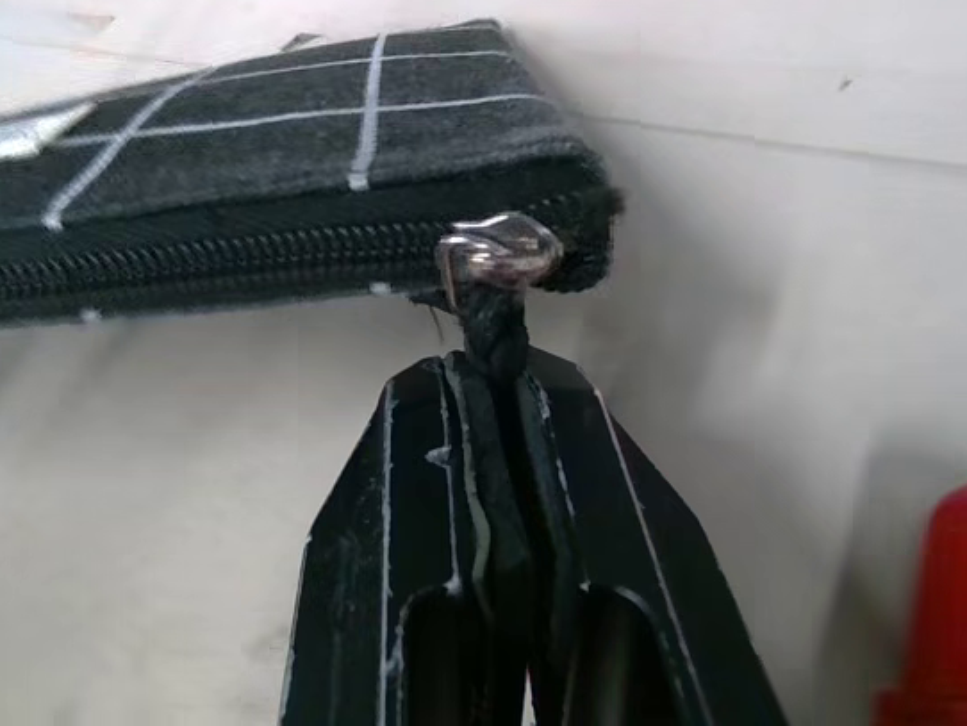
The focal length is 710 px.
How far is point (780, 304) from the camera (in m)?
0.124
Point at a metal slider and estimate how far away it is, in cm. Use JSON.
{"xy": [509, 252], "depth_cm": 7.8}
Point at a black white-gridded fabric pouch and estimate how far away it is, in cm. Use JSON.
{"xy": [311, 172], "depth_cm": 9.2}
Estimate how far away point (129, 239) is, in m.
0.094
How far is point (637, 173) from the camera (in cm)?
15.2
